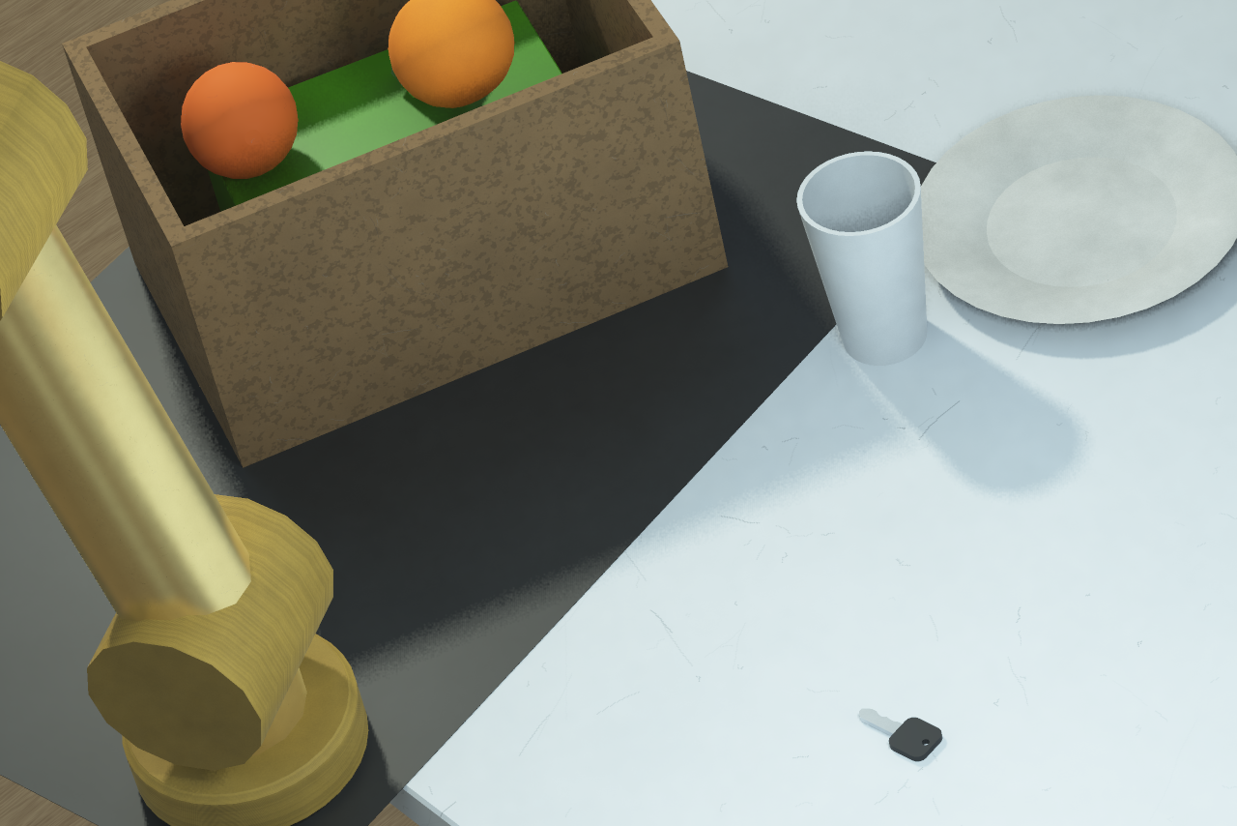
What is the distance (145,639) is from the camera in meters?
2.372

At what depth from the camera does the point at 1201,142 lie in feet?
8.823

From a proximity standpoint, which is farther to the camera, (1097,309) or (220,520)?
(1097,309)

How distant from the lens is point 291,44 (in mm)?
2728

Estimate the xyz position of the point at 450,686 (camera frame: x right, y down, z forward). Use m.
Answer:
(-0.089, 0.145, 2.508)

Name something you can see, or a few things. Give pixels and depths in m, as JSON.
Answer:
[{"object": "plate", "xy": [1079, 209], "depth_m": 2.681}]

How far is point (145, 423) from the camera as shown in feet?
7.628

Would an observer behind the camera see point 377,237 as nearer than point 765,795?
No

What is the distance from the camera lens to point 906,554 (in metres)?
2.519

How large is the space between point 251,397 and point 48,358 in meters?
0.359

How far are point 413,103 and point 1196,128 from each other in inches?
17.58

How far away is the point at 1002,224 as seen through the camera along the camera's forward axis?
2.683 m

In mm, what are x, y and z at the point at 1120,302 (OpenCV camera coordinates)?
(277, -61, 2609)

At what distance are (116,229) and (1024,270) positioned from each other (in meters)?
1.381

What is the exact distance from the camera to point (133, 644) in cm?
237.4

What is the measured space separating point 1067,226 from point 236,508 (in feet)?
1.752

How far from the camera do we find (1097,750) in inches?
94.45
